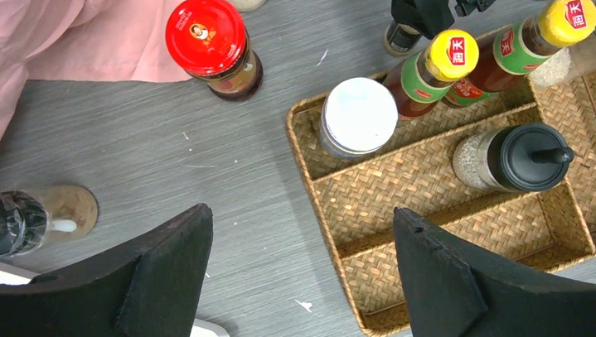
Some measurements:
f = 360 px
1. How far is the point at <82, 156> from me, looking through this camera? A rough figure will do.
43 cm.
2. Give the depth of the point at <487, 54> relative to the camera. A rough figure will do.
30 cm.
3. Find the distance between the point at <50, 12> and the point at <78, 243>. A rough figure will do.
26 cm.
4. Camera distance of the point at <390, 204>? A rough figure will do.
42 cm.
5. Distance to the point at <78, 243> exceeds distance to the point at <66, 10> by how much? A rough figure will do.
8 cm.
